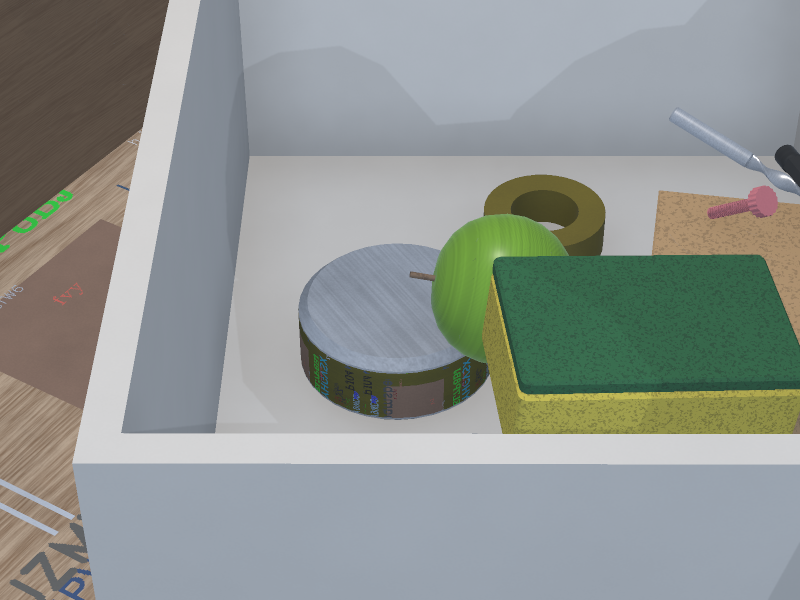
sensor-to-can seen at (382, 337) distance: 0.743 m.
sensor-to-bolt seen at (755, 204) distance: 0.677 m.
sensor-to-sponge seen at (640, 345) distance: 0.586 m.
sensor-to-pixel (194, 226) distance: 0.679 m.
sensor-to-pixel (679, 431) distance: 0.591 m.
